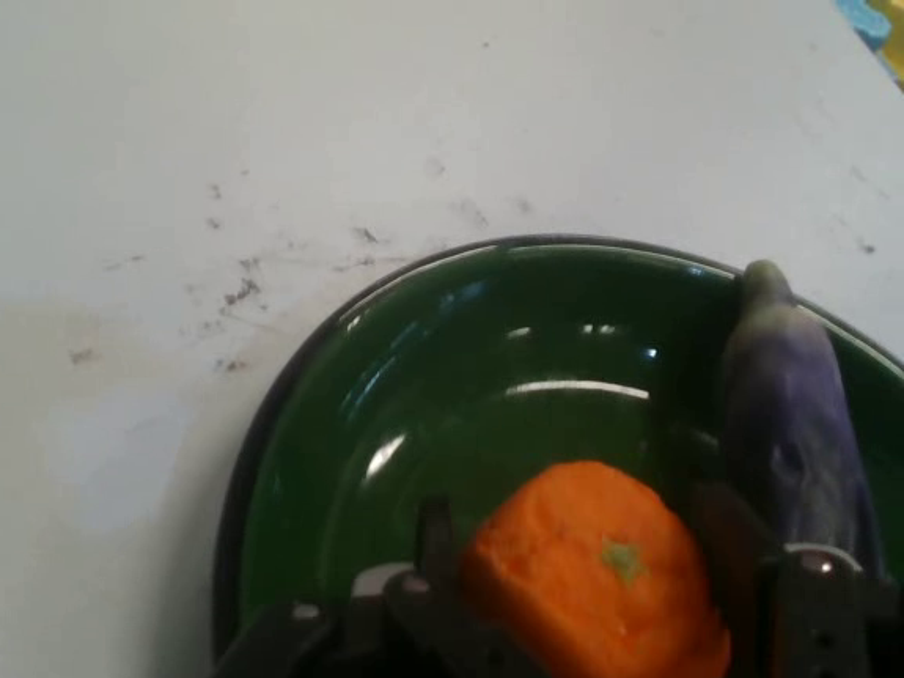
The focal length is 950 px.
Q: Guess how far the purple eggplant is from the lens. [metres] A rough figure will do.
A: 0.23 m.
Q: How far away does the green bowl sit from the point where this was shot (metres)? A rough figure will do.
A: 0.26 m.
